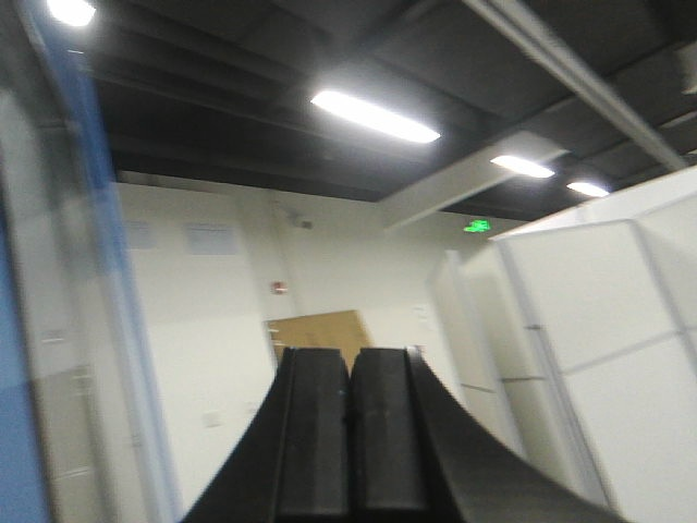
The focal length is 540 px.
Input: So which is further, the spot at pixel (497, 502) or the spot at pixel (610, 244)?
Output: spot at pixel (610, 244)
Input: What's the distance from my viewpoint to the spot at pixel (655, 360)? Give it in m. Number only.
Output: 2.28
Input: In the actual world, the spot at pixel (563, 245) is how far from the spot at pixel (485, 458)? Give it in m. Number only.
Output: 2.47
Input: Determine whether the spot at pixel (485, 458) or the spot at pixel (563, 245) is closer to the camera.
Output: spot at pixel (485, 458)
